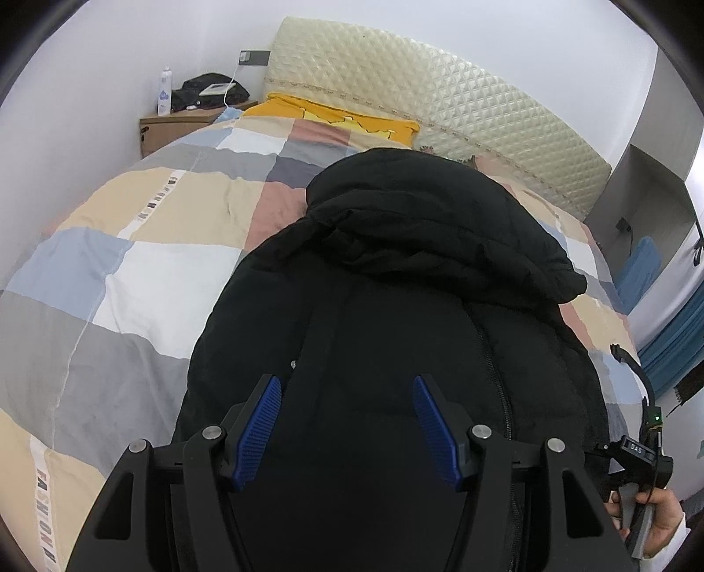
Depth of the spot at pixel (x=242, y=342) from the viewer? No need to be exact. Maybe 8 inches.
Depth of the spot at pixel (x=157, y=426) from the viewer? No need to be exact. Maybe 7 inches.
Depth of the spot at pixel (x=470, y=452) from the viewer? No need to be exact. Maybe 3 inches.
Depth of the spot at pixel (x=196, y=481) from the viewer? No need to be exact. Maybe 2 inches.
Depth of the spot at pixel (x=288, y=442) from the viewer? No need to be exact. Maybe 7 inches.
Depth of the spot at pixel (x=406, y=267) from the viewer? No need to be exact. Maybe 12 inches.
